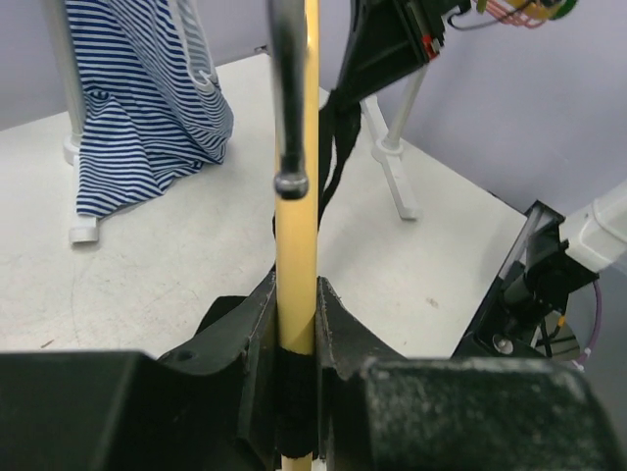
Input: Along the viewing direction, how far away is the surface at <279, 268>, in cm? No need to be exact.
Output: 11 centimeters.
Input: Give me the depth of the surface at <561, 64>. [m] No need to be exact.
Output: 0.64 meters.
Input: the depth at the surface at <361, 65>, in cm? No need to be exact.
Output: 33 centimeters.
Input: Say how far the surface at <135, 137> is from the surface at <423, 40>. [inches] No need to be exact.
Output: 16 inches.
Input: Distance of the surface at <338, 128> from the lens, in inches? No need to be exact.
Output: 14 inches.
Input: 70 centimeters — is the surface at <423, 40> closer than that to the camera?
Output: Yes.
